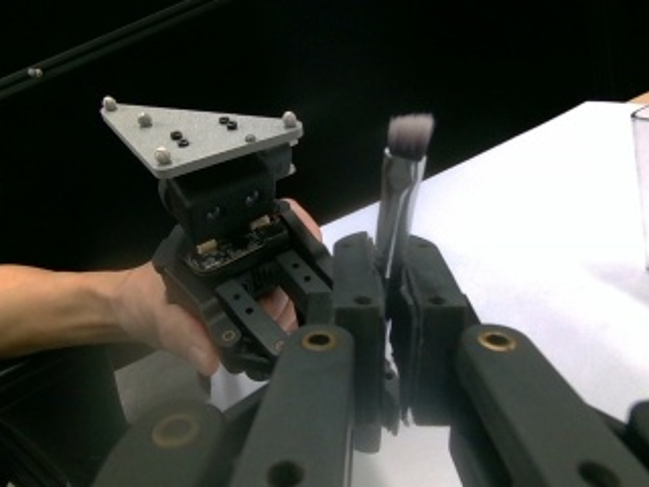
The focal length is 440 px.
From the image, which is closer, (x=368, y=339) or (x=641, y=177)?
(x=368, y=339)

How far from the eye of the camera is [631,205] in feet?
1.043

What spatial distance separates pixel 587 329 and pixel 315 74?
0.710m

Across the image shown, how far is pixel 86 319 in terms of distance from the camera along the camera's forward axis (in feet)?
0.998

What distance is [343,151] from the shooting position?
87.1 centimetres

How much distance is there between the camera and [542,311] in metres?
0.268

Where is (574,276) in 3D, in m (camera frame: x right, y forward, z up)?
(0.164, 0.281, -0.022)

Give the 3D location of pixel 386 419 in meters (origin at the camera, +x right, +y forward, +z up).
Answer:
(0.021, 0.148, -0.059)

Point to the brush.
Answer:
(402, 191)

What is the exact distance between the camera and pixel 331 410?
55 millimetres

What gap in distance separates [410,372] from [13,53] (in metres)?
0.975

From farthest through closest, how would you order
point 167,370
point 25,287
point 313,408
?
point 167,370 > point 25,287 > point 313,408

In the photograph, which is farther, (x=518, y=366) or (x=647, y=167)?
(x=647, y=167)

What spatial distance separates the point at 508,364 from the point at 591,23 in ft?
3.514

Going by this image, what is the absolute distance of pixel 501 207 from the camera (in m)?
0.391

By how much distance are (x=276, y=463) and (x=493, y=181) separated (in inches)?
17.36

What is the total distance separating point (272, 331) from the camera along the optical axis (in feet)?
0.566

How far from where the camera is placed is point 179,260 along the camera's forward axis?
0.662 ft
